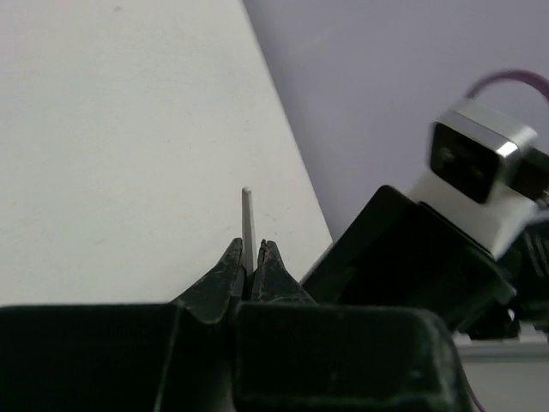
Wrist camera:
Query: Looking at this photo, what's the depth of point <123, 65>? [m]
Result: 0.415 m
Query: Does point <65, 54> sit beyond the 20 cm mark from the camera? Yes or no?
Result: yes
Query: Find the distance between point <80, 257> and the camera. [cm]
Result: 31.1 cm
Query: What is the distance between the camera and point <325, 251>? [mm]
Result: 766 mm
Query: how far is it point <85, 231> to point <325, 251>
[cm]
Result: 54.4 cm
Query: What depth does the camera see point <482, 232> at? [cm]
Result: 18.3 cm
